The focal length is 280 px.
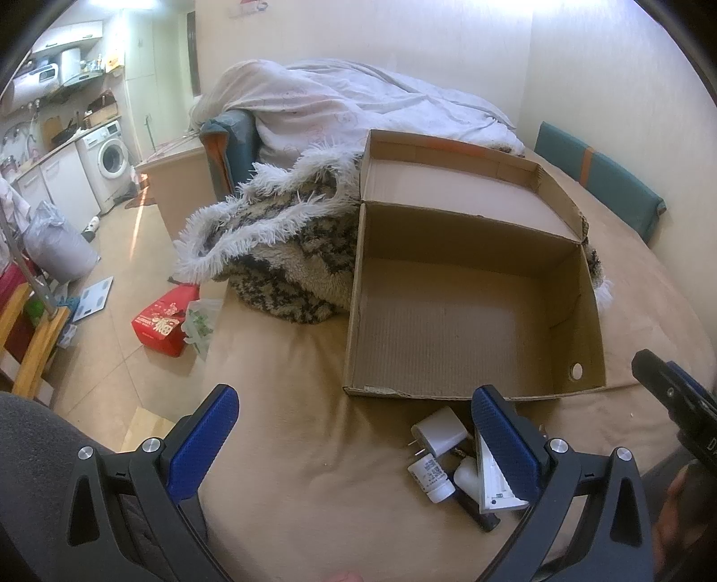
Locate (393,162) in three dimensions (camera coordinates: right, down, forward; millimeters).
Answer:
(56, -214, 375)

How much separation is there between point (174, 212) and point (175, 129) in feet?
7.789

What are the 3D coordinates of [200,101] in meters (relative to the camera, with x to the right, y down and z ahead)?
(-0.461, -0.601, 0.553)

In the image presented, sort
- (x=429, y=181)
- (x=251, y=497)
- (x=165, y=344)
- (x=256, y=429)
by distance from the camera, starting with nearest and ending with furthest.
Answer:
(x=251, y=497) < (x=256, y=429) < (x=429, y=181) < (x=165, y=344)

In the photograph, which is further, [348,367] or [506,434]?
[348,367]

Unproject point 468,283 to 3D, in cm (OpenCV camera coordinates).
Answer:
(15.0, -2.9, 34.8)

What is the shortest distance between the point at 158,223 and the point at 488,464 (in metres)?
2.010

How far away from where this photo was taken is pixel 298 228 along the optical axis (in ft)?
1.060

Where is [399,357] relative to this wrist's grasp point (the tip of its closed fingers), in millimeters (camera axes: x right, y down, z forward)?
(49, 26, 179)

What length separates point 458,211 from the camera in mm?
265

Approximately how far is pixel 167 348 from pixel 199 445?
0.912 metres

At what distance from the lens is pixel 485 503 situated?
16.4 cm

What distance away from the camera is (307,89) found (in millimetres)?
473

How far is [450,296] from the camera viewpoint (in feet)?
1.117

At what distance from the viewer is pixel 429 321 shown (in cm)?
32.8

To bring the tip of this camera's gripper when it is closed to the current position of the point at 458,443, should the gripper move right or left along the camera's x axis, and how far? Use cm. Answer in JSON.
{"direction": "right", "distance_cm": 10.5}

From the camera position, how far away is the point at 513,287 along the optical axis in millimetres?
346

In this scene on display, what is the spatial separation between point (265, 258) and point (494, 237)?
0.897 ft

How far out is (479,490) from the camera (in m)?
0.180

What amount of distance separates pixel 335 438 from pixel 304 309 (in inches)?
6.57

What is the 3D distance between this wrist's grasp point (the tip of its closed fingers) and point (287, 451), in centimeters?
17.0

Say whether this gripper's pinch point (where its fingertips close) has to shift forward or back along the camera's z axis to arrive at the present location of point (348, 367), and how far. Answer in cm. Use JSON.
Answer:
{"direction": "forward", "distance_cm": 7.6}

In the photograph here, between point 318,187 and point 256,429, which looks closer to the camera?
point 256,429

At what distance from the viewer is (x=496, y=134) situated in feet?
3.097

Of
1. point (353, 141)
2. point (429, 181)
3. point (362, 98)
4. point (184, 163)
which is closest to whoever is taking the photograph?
point (429, 181)

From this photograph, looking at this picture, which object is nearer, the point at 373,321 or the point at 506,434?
the point at 506,434

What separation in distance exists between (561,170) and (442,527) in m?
1.613
